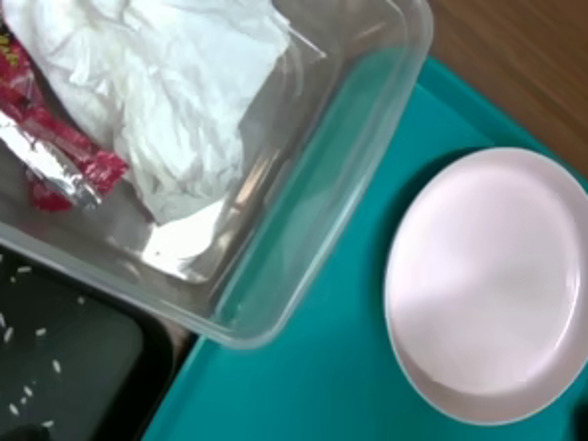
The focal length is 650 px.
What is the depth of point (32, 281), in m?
0.329
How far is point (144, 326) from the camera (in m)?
0.353
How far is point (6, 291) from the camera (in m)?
0.324
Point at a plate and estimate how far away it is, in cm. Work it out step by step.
Pixel: (497, 271)
Opposite edges: (497, 149), (497, 424)
Size in pixels = 424 - 149 = 275 px
Actual size ≈ 18.8 cm
Distance = focal length · actual size / size in pixels = 650 · 18.8 / 275 = 44.4 cm
